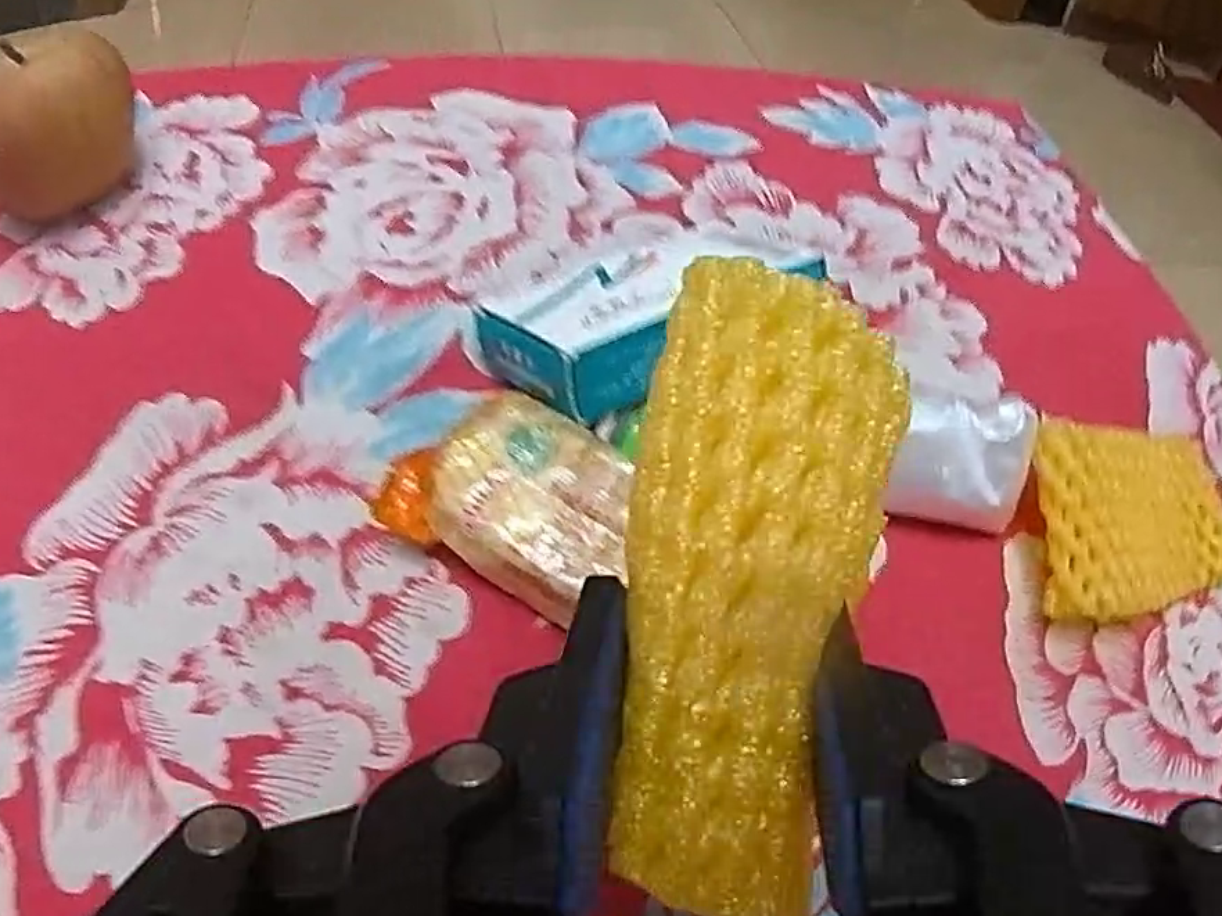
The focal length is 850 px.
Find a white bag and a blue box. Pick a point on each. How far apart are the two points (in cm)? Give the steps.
White bag: pixel (962, 460), depth ~ 21.9 cm
Blue box: pixel (593, 333), depth ~ 20.4 cm
Difference across the image ~ 10.0 cm
Depth difference = 21.9 - 20.4 = 1.5 cm
Total distance = sqrt(difference across the image**2 + depth difference**2) = sqrt(10.0**2 + 1.5**2) = 10.1 cm
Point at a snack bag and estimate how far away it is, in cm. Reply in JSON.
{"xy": [527, 494], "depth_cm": 18.6}
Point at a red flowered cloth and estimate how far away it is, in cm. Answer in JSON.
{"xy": [178, 577], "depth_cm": 17.2}
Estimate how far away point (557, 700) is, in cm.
8.2
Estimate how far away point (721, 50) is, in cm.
158.8
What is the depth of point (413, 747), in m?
0.162
